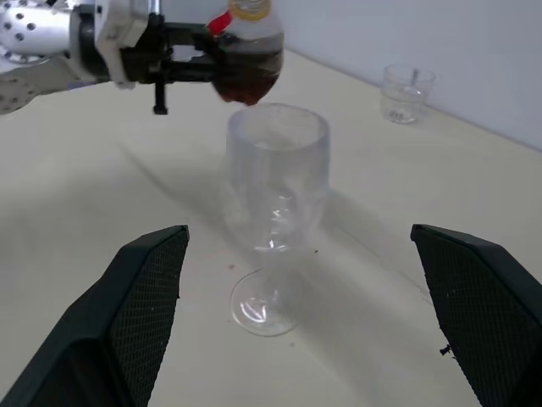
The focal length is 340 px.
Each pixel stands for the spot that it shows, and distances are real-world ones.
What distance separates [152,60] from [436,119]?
0.533 m

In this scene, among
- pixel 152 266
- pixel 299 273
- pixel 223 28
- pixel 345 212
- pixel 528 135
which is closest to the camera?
pixel 152 266

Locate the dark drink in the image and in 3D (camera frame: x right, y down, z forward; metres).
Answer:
[246, 80], at (-0.018, -0.109, 0.301)

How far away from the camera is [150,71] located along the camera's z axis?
0.932 ft

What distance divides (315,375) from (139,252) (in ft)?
0.753

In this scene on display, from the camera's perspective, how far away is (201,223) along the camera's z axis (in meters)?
0.376

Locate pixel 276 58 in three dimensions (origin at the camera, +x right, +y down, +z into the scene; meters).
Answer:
(0.010, -0.127, 0.295)

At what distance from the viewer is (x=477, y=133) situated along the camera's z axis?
0.581 metres

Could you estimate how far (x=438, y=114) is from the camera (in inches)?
24.67

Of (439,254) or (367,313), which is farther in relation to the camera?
(367,313)

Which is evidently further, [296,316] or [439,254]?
[296,316]

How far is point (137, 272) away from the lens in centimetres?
6.9

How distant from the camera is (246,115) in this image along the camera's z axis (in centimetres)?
20.4

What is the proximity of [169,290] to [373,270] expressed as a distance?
0.291 meters

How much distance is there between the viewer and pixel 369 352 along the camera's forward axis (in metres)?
0.273

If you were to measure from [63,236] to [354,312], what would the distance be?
1.005 feet

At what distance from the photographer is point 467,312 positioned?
2.99 inches

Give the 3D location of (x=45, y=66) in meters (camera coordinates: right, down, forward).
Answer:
(-0.181, -0.111, 0.272)
